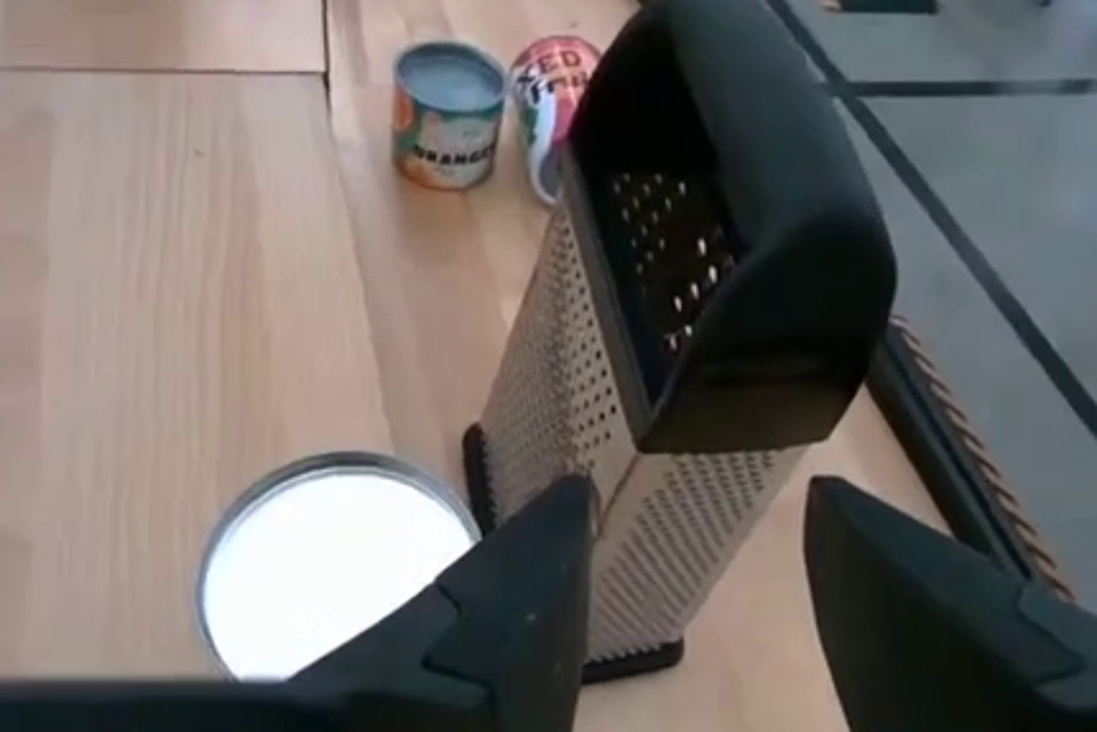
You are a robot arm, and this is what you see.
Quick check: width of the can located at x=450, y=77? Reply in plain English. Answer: The breadth of the can located at x=450, y=77 is about 5.9cm.
